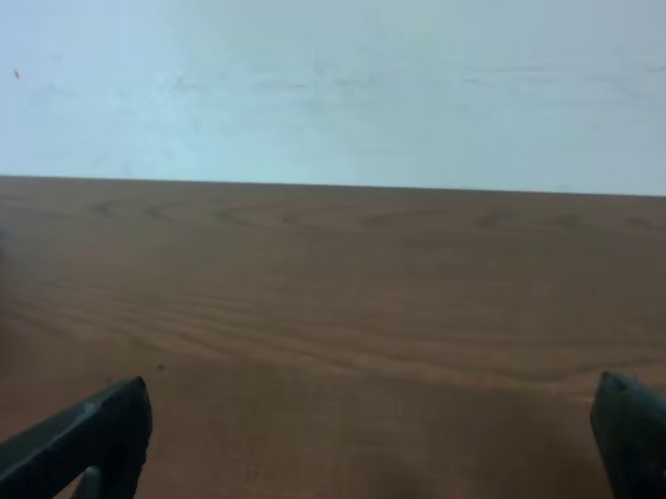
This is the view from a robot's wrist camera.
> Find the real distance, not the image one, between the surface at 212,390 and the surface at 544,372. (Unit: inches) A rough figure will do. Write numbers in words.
Nine inches.
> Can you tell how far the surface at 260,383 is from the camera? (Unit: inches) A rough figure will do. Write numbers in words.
Thirteen inches.
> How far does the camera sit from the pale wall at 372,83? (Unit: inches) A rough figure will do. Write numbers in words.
Twenty-two inches.
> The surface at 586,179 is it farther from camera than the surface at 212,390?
Yes.
